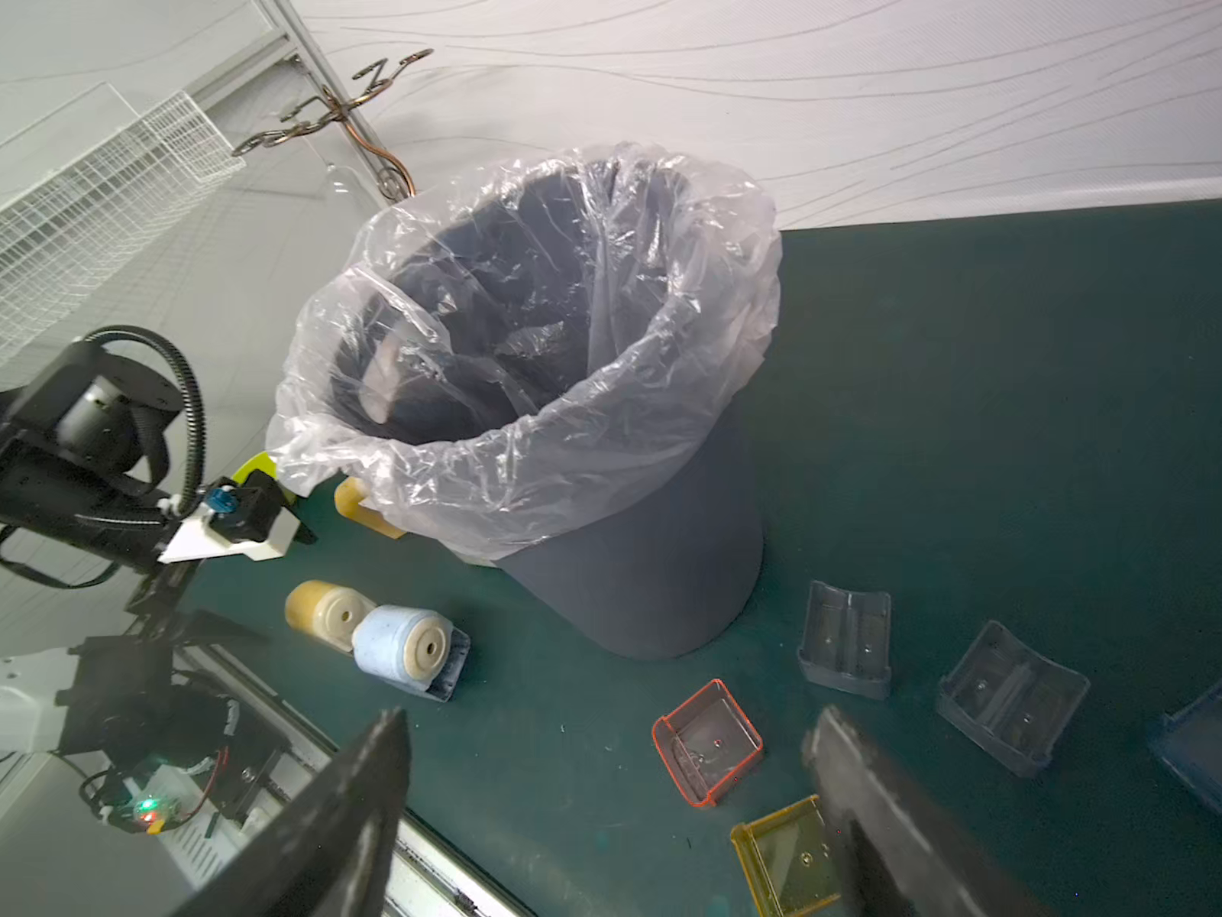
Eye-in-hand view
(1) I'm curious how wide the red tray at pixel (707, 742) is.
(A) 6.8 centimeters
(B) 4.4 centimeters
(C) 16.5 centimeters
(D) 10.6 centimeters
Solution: (A)
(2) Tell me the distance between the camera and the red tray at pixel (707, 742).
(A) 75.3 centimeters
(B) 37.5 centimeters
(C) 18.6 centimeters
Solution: (B)
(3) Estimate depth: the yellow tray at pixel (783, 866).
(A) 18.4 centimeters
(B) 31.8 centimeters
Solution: (B)
